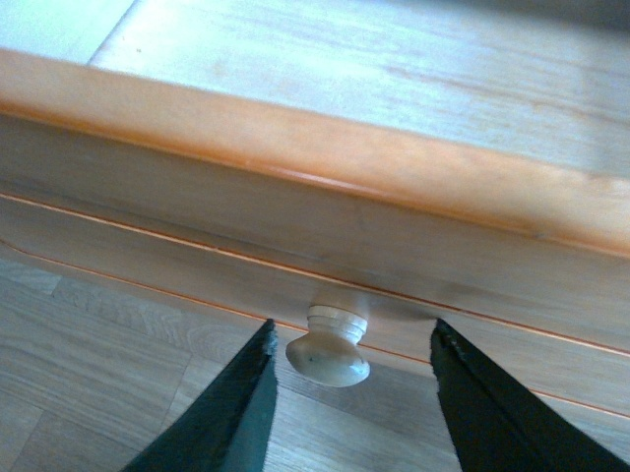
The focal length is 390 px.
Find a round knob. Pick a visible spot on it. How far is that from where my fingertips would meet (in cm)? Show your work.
Where the fingertips would meet: at (346, 328), depth ≈ 10.0 cm
Round knob: at (327, 356), depth ≈ 10.5 cm
Ahead = object depth - fingertip depth = 10.5 - 10.0 = 0.5 cm
Right of the fingertips ≈ -0.5 cm
Down from the fingertips ≈ 0.9 cm
Straight-line distance = sqrt(ahead^2 + right^2 + down^2) = sqrt(0.5^2 + (-0.5)^2 + 0.9^2) = 1.1 cm
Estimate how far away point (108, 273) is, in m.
0.16
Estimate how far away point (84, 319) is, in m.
0.50
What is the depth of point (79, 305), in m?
0.51
